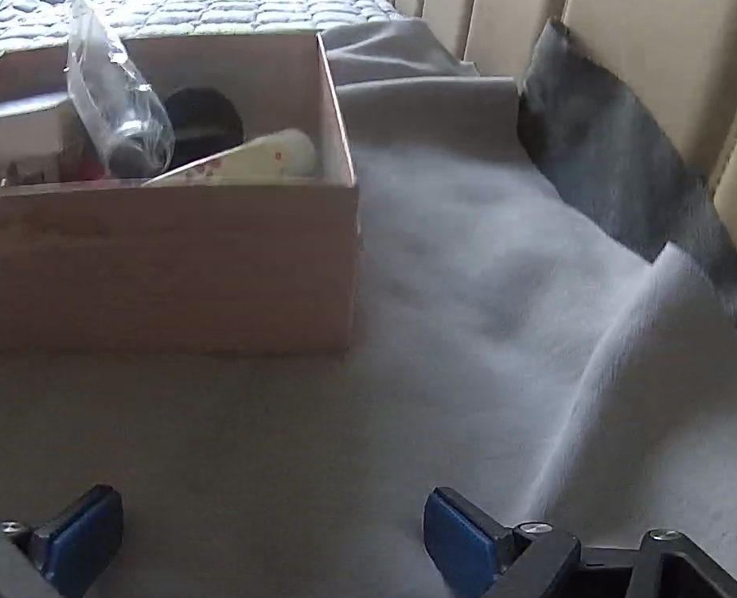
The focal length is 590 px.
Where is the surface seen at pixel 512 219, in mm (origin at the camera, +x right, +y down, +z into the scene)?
(72, -40, 288)

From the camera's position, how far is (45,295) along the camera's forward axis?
175mm

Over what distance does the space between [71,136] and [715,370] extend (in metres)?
0.280

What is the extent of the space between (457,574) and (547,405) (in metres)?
0.096

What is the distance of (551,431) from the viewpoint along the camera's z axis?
18.9 cm

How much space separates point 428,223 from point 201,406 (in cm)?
15.1

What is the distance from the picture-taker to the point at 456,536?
4.58 inches

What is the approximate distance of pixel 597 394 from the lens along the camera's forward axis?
0.560 feet

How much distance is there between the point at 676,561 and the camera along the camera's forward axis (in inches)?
3.09

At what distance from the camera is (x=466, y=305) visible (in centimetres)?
24.0

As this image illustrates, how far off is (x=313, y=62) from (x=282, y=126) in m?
0.038

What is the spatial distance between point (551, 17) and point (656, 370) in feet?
0.937

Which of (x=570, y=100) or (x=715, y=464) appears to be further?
(x=570, y=100)

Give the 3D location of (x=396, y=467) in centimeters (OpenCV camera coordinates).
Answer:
(0.9, 5.0, 17.1)

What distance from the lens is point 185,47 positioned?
27.7cm

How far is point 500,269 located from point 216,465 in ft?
0.496

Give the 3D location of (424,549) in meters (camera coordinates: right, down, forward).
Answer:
(0.016, 0.065, 0.146)

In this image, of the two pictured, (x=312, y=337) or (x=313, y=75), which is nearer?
(x=312, y=337)

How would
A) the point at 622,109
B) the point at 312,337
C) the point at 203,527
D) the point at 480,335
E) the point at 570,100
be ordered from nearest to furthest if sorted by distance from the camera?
1. the point at 203,527
2. the point at 312,337
3. the point at 480,335
4. the point at 622,109
5. the point at 570,100

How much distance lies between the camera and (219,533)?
0.148 metres

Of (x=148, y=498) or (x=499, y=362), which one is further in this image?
(x=499, y=362)

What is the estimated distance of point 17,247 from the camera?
6.38 inches

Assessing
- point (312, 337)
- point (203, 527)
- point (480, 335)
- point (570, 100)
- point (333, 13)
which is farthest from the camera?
point (333, 13)
